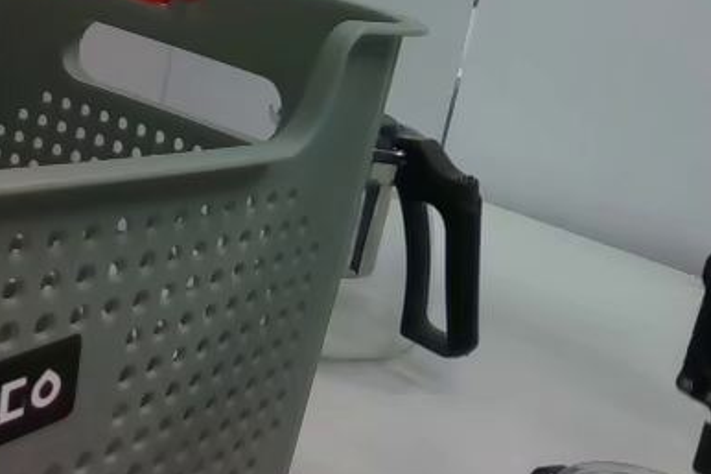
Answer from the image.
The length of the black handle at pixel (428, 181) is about 10.9 cm.
